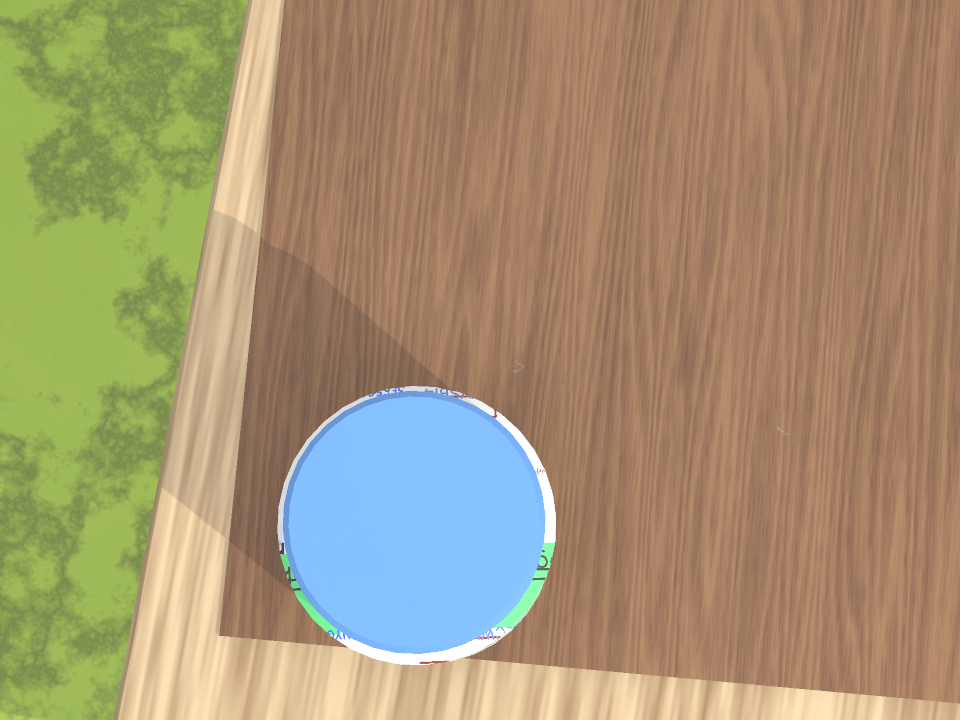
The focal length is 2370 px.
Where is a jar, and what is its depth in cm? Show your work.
Pixel: (417, 526)
Opposite edges: (416, 386), (416, 664)
Apparent size = 664 - 386 = 278 px
Physical size ≈ 8.7 cm
Depth = focal length × physical size / apparent size = 2370 × 8.7 / 278 = 74.2 cm
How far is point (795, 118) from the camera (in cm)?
84.0
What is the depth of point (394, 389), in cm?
75.4
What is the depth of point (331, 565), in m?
0.728
